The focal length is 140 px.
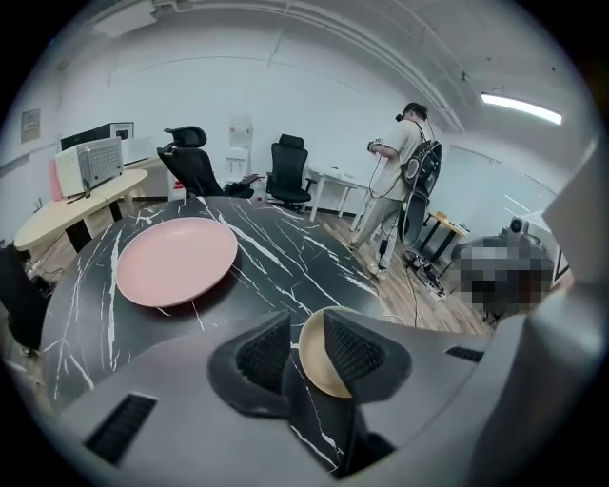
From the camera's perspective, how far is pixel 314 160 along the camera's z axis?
76.97 inches

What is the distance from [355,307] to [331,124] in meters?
2.360

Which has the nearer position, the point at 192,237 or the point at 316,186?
the point at 192,237

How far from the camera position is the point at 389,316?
103.9 cm

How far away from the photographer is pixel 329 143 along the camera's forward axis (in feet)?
6.096

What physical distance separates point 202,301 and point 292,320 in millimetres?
149

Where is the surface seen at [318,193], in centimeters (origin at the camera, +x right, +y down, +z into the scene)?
(16.9, -62.1, 174.4)

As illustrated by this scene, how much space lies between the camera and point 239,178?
1647 mm

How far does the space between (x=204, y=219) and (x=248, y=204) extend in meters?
0.224

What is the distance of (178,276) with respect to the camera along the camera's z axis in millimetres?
205

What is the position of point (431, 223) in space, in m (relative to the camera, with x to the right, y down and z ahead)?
(2.832, -0.442, 2.580)

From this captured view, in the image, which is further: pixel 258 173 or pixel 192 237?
pixel 258 173

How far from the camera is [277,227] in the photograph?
428 millimetres

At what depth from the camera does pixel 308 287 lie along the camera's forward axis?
0.273 m

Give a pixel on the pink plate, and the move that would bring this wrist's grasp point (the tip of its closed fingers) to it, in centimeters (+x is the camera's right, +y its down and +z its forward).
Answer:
(175, 259), offset (-26.9, -2.0, 12.1)

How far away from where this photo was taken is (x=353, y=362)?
0.063 m

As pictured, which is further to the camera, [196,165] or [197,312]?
[196,165]

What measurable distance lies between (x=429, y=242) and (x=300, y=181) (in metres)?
3.065
